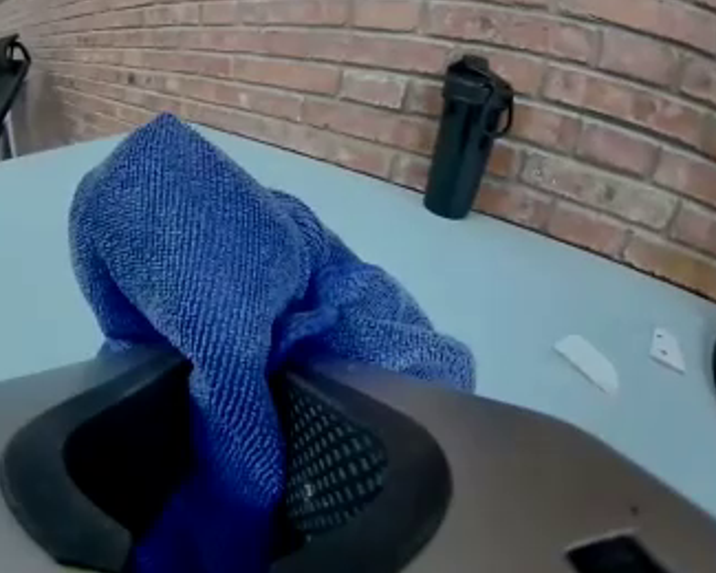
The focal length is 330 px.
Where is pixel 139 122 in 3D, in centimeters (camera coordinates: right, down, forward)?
(-61.8, -45.3, 73.6)

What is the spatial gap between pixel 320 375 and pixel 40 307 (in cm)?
26.4

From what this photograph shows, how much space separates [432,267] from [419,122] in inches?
9.35

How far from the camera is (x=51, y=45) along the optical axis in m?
0.758

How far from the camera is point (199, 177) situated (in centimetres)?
8.4

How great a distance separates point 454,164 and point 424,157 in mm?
85

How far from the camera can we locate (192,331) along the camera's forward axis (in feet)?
0.279

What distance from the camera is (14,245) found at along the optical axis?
228 millimetres

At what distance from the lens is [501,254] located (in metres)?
0.435

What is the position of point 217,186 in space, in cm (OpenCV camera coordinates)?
(-4.0, -2.8, 8.7)

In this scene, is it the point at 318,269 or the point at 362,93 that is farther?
the point at 362,93

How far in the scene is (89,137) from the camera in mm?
899

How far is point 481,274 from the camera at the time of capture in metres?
0.395

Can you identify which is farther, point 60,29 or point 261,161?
point 60,29

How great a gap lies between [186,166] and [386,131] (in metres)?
0.482

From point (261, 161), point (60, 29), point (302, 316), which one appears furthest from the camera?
point (60, 29)

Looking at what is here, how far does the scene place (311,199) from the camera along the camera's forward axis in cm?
45.9

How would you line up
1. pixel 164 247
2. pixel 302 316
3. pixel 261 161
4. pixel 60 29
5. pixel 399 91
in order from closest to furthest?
pixel 164 247, pixel 302 316, pixel 399 91, pixel 261 161, pixel 60 29

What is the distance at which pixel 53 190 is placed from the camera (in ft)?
1.028

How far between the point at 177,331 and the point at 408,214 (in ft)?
1.386

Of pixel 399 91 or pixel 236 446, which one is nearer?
pixel 236 446

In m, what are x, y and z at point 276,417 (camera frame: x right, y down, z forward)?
(-0.022, 0.040, 0.102)

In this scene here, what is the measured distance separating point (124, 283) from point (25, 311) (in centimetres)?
22.8
